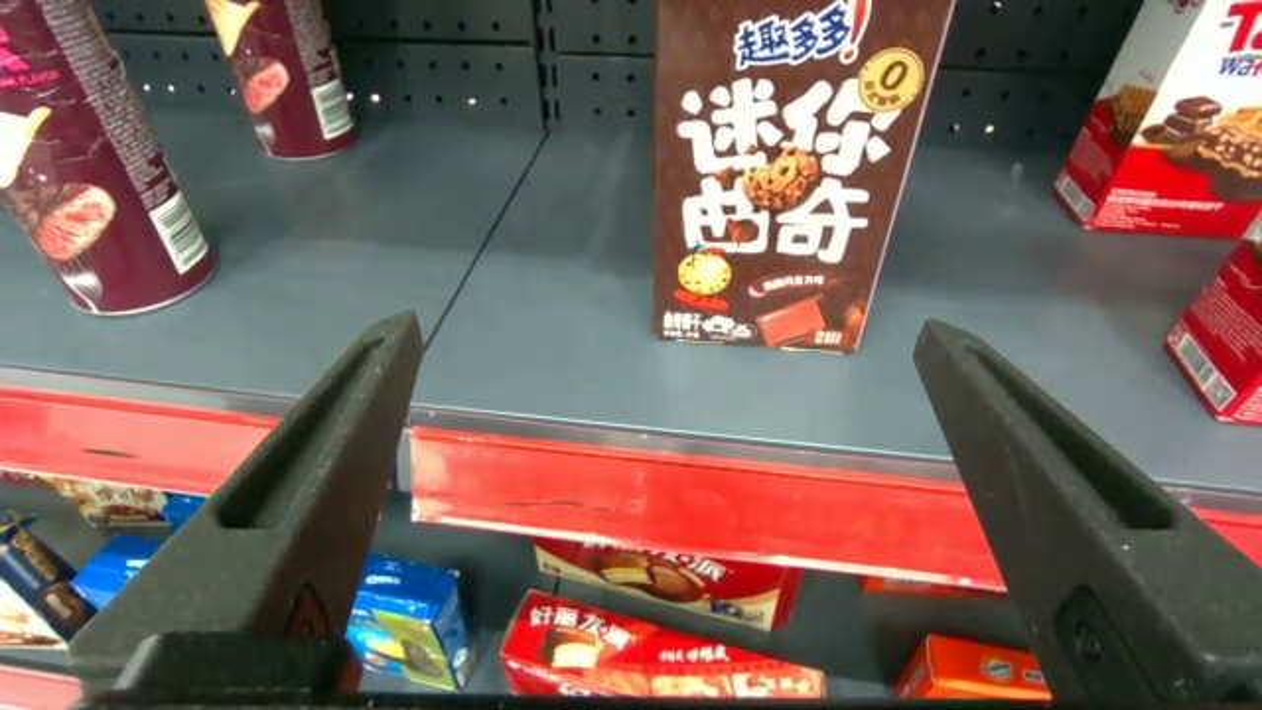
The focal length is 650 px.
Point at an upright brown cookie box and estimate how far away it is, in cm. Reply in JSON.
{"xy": [799, 178], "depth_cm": 22.2}
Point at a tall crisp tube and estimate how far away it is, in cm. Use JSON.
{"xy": [89, 178], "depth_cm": 26.4}
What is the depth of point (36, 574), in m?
0.56
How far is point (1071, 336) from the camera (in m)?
0.28
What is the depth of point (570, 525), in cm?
24.7
